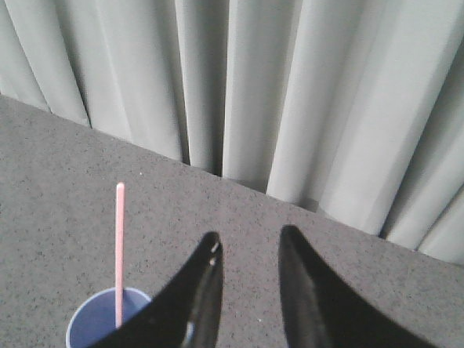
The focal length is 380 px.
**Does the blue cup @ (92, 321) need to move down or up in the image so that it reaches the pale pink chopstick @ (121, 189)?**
up

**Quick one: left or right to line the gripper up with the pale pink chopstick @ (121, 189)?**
left

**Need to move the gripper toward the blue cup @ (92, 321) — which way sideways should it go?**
left

